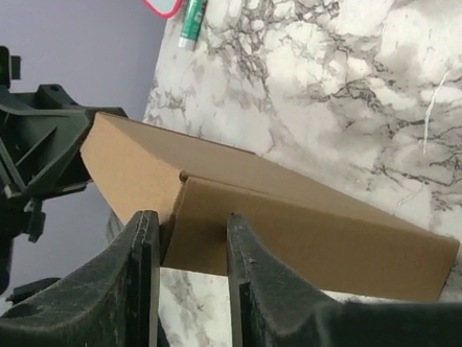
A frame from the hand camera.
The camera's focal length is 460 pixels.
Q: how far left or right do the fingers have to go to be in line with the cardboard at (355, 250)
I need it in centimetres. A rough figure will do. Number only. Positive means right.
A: +6
